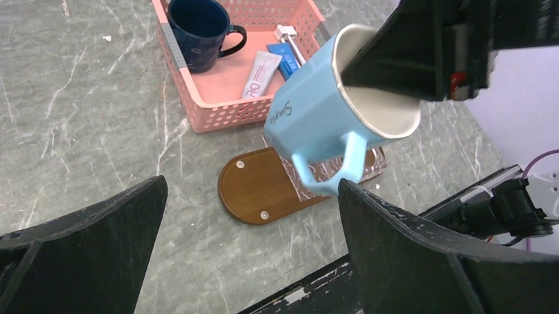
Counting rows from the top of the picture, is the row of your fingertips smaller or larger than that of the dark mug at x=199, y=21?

The row number is larger for the fingertips.

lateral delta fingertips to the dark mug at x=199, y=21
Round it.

The lateral move that lines the hand up with the dark mug at x=199, y=21 is 10cm to the left.

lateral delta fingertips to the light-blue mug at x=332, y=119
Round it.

The lateral move that lines the hand up with the light-blue mug at x=332, y=119 is 5cm to the right.

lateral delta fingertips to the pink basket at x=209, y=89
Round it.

The lateral move that lines the hand up with the pink basket at x=209, y=89 is 8cm to the left.

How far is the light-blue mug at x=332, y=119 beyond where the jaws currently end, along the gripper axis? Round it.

Ignoring sideways offset, the light-blue mug at x=332, y=119 is ahead of the fingertips along the approach axis by 6cm.

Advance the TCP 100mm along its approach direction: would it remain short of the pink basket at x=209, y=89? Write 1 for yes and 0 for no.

1

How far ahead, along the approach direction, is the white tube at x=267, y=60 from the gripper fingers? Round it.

Moving straight along its axis, the tool tip reaches the level of the white tube at x=267, y=60 after 38cm.

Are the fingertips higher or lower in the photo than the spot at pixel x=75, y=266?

The fingertips are higher in the photo.

